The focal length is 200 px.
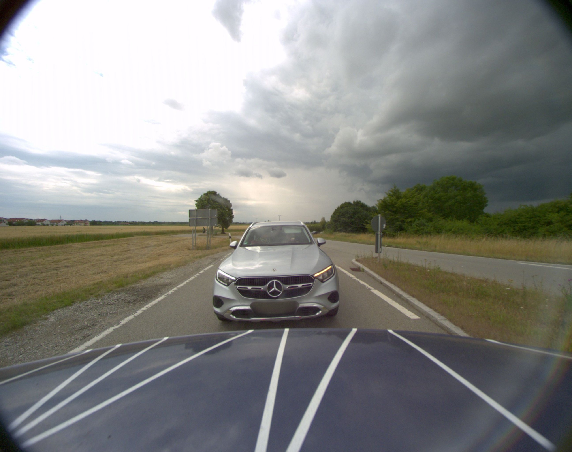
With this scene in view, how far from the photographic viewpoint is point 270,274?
275cm

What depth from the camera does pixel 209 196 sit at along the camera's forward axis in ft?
119

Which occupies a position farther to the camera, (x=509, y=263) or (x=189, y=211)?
(x=189, y=211)

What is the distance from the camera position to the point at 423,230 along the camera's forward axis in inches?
822

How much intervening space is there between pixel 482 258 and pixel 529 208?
1367 cm

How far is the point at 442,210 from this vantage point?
84.0 ft

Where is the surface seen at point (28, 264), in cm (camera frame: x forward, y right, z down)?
(986, -1270, 176)

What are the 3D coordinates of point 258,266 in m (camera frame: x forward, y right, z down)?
(3.05, -0.44, 0.58)

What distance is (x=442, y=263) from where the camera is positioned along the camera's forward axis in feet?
28.1

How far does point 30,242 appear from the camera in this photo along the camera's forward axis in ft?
53.8

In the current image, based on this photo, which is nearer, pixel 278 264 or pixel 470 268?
pixel 278 264

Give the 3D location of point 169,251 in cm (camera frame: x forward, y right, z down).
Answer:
(1443, -848, 165)

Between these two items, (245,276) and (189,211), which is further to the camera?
(189,211)

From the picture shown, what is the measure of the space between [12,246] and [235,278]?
23.2 meters

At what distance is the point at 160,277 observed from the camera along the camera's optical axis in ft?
21.8

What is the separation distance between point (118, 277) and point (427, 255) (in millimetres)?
14533

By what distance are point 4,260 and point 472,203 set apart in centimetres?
3888

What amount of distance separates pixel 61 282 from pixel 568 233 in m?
29.7

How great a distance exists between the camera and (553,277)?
6120mm

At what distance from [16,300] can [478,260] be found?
16264 millimetres

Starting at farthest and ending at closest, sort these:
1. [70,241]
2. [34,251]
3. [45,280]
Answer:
1. [70,241]
2. [34,251]
3. [45,280]

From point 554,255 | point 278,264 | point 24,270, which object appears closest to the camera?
point 278,264

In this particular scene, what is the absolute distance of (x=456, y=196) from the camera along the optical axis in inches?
942
